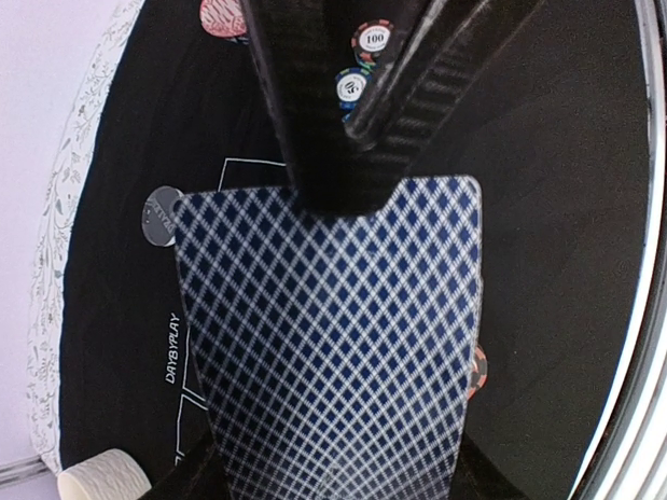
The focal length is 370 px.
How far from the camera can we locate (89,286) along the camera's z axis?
0.384 m

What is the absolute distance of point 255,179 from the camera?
1.007 feet

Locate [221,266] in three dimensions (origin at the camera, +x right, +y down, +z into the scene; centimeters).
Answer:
(-2.0, 0.3, 6.5)

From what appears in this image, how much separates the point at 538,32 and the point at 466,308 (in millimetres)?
288

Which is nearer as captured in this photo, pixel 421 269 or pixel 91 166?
pixel 421 269

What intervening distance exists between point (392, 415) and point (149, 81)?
455 mm

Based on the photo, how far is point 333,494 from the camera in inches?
2.86

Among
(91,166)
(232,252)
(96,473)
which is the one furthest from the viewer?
(91,166)

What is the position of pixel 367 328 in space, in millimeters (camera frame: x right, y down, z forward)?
(6, 14, 67)

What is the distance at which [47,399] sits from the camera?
42.6 centimetres

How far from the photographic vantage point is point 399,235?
65 millimetres

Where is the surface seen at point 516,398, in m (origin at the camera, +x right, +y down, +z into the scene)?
(0.128, 0.104, 0.222)

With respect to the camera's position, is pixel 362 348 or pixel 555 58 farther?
pixel 555 58

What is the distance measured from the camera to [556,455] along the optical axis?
20.4cm

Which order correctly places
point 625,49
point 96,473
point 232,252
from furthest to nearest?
point 96,473
point 625,49
point 232,252

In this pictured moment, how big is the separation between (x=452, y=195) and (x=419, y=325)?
2.5cm

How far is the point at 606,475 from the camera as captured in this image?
0.188 meters

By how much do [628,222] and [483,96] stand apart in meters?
0.143

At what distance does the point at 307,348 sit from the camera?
0.068 meters

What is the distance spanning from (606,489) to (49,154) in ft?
2.553

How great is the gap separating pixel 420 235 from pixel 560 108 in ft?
0.803

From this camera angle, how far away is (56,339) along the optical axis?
414mm
